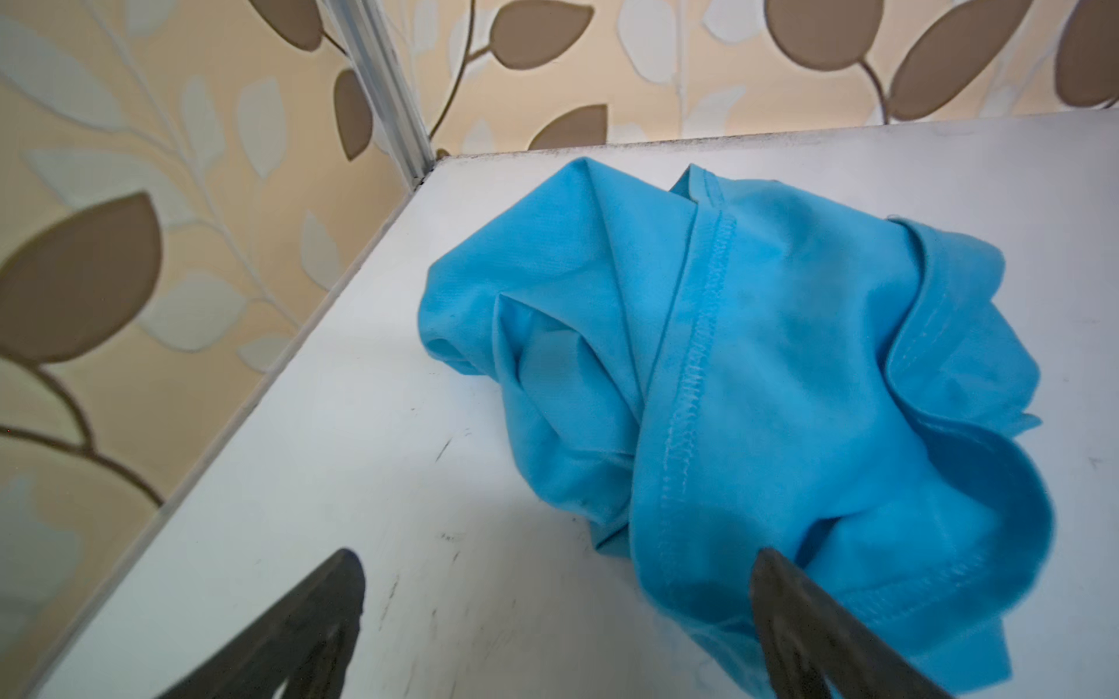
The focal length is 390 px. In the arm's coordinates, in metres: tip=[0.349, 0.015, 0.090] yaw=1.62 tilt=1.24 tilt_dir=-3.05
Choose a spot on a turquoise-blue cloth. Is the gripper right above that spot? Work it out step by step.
Turquoise-blue cloth: at (755, 357)
Going straight down, the gripper lands at: (583, 642)
Offset right in the image: about 0.070 m
Offset up in the image: about 0.063 m
Image right, in the arm's axes = (cos(yaw), sin(yaw)) = (cos(1.62), sin(1.62)) = (-0.049, 0.999)
Image up, in the arm's axes = (-sin(yaw), cos(yaw)) = (-0.999, -0.049)
Move = offset right * image right + offset up * image up = 0.070 * (-0.049, 0.999) + 0.063 * (-0.999, -0.049) = (-0.066, 0.067) m
Target = tip + move = (0.349, 0.015) + (-0.066, 0.067) = (0.283, 0.082) m
Length of the move = sqrt((-0.066)^2 + 0.067^2) = 0.094 m
Lined up (within 0.02 m)? 0.094 >= 0.02, so no
